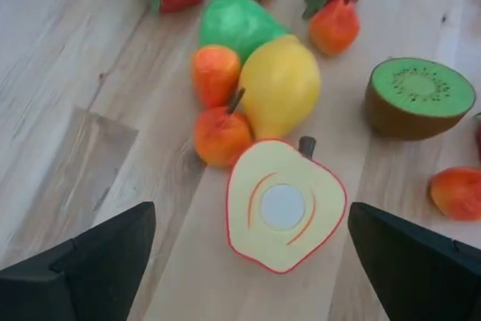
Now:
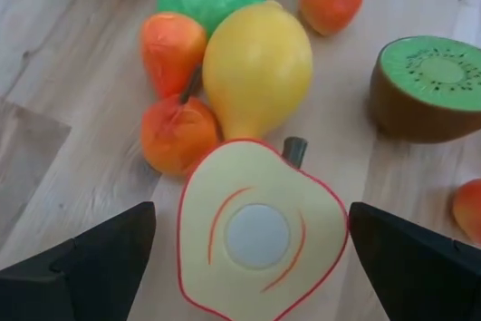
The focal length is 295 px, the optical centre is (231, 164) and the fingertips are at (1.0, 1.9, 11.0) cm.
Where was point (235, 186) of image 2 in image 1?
[265, 172]
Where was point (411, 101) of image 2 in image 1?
[395, 109]
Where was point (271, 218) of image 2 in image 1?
[291, 194]
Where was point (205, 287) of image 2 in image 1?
[246, 243]
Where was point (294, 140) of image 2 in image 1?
[307, 138]
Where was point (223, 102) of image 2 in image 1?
[254, 111]
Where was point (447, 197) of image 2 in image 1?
[427, 182]
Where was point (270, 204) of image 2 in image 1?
[291, 184]
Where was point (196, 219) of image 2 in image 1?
[239, 195]
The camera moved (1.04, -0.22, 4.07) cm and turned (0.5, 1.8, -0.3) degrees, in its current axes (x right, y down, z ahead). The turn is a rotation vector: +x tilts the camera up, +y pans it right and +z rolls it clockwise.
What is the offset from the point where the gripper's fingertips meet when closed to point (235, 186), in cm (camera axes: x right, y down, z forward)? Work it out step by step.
Same point in image 1: (265, 172)
Lens distortion: small
Without the rotation = (265, 172) rotated by (-0.5, -1.8, 0.3) degrees = (256, 175)
Shift in x = 256 - 235 = 21 px
Pixels from centre = 256 - 231 = 25 px
Depth = (focal length · move right - pixels from centre · move ahead) / shift = (295 · 1.04 - 25 · 4.07) / 21 = (306.8 - 101.75) / 21 = 205.05 / 21 = 9.8 cm
Right of the camera = (x - centre x) · depth / focal length = (235 - 231) · 9.8 / 295 = 0.1 cm
Down from the camera = (y - centre y) · depth / focal length = (186 - 164) · 9.8 / 295 = 0.7 cm
Offset = (right, down, depth) - fingertips = (0.1, 0.7, 9.8) - (1.0, 1.9, 11.0) = (-0.9, -1.2, -1.2) cm
Between the fingers? maybe
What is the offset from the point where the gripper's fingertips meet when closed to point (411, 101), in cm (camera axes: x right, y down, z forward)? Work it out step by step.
Same point in image 1: (395, 109)
Lens distortion: small
Without the rotation = (395, 109) rotated by (-0.5, -1.8, 0.3) degrees = (383, 113)
Shift in x = 383 - 411 = -28 px
Pixels from centre = 383 - 231 = 152 px
Depth = (focal length · move right - pixels from centre · move ahead) / shift = (295 · 1.04 - 152 · 4.07) / (-28) = (306.8 - 618.64) / (-28) = -311.84 / (-28) = 11.1 cm
Right of the camera = (x - centre x) · depth / focal length = (411 - 231) · 11.1 / 295 = 6.8 cm
Down from the camera = (y - centre y) · depth / focal length = (101 - 164) · 11.1 / 295 = -2.4 cm
Offset = (right, down, depth) - fingertips = (6.8, -2.4, 11.1) - (1.0, 1.9, 11.0) = (5.8, -4.3, 0.1) cm
Between the fingers? no
